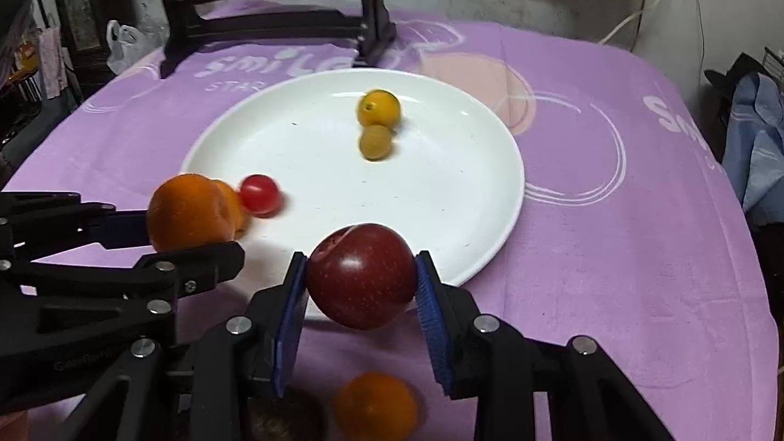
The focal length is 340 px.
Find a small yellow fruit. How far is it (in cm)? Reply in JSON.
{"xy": [375, 143], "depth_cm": 26.1}
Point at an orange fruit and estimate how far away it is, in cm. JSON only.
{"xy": [375, 407], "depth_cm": 12.1}
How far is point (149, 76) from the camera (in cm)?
46.6
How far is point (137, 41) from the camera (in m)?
0.924
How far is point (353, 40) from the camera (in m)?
0.453
